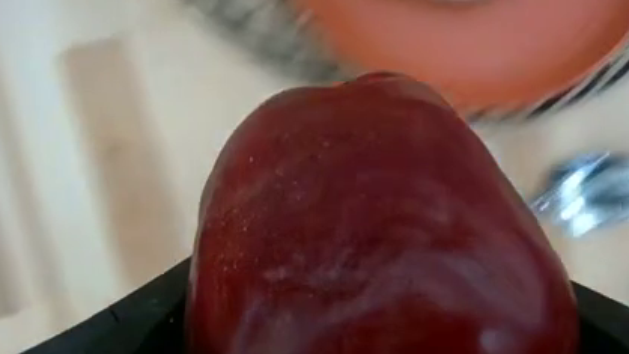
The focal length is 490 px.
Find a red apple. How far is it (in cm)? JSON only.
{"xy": [384, 259], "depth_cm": 6.4}
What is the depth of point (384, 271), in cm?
6.4
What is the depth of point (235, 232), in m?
0.071
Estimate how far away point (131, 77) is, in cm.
27.9
